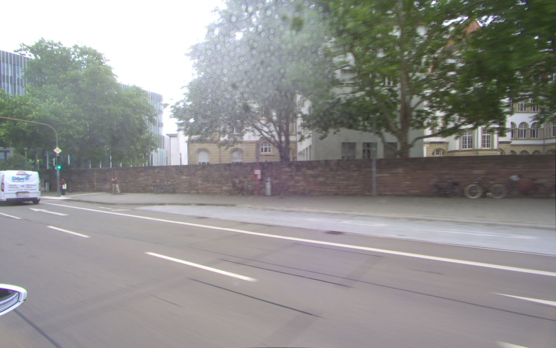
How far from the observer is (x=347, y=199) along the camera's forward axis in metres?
15.5

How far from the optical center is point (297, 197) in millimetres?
17602

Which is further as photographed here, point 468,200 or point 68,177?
point 68,177

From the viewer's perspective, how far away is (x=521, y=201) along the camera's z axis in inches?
530

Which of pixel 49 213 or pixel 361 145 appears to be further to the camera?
pixel 361 145

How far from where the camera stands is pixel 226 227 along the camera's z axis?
9419mm

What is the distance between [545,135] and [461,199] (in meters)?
48.7

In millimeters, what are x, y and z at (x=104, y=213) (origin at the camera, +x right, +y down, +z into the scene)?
(-7906, 1478, 12904)

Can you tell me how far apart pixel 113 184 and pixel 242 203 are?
47.2 feet

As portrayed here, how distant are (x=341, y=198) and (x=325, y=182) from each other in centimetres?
207

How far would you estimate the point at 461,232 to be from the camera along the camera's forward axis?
8.32 m

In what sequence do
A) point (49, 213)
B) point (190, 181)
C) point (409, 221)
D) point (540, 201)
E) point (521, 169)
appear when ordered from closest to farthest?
point (409, 221) < point (49, 213) < point (540, 201) < point (521, 169) < point (190, 181)

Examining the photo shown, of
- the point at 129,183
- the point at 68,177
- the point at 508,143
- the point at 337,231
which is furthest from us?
the point at 508,143

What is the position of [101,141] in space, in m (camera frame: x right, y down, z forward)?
(-22.31, -4.65, 35.89)

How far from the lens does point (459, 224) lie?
31.0ft

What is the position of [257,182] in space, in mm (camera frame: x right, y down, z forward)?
(-1497, 196, 20171)

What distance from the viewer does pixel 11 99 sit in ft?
85.7

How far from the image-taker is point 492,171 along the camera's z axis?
15.1 meters

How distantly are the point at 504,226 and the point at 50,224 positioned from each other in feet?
48.3

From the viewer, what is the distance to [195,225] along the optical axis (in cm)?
984

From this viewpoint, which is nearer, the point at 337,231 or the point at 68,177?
the point at 337,231

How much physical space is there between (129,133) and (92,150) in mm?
9164

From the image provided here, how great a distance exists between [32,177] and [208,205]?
1061cm
